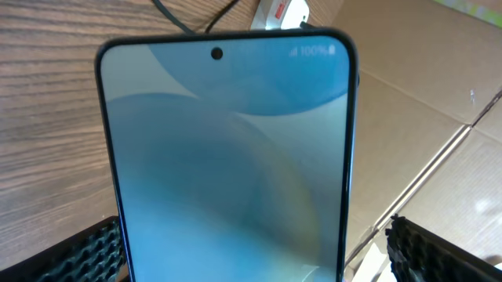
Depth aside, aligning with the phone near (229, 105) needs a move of 5mm to the left and 50mm up.
